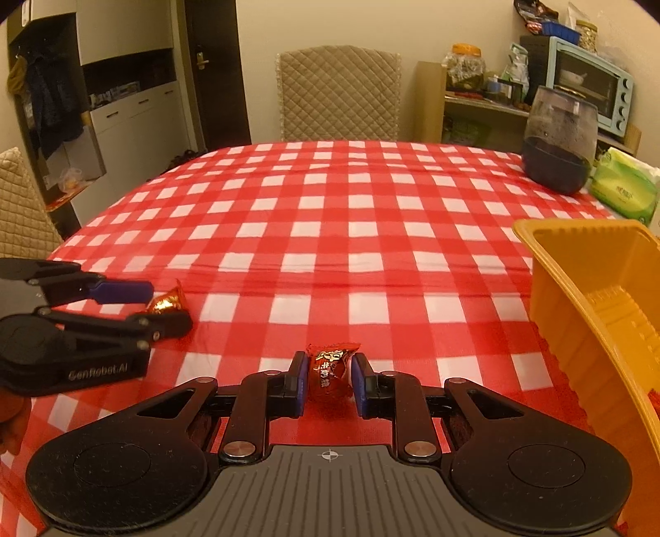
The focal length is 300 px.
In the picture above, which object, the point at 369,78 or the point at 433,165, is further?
the point at 369,78

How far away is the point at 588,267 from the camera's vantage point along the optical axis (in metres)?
0.195

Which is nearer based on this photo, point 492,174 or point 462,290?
point 462,290

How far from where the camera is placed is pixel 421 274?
236 mm

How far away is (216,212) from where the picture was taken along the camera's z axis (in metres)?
0.334

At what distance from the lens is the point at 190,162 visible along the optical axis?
0.501 m

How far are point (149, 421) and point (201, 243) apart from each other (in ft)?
0.820

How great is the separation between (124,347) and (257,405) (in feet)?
0.324

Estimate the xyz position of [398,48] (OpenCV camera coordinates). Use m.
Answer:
(0.268, -0.875, 0.973)

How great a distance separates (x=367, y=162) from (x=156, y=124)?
8.271ft

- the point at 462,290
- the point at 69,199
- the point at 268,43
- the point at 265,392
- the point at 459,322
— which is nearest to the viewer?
the point at 265,392

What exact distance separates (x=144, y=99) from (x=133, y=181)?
0.703 meters

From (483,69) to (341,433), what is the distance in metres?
1.209

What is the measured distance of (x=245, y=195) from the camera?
361mm

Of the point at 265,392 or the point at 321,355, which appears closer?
the point at 265,392

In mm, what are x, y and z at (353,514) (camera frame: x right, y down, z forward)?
(4, 39, 38)

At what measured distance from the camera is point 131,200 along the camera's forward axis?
396 millimetres

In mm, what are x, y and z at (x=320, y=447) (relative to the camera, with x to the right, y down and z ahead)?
(-2, 37, 56)

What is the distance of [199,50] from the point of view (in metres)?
2.231

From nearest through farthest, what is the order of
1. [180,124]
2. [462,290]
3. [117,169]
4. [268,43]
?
[462,290], [268,43], [117,169], [180,124]

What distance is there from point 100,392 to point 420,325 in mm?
229

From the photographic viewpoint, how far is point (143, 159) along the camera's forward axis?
6.736ft

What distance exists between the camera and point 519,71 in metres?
0.823
